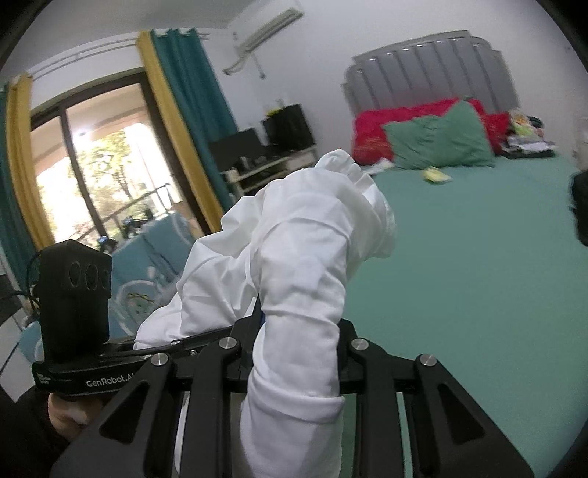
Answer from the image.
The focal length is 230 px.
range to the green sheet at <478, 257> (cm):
35.0
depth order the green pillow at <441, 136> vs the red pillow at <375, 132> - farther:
red pillow
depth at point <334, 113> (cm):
170.9
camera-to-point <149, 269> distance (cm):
91.3
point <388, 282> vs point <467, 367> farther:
point <388, 282>
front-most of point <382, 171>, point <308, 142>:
point <382, 171>
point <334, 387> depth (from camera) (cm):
6.9
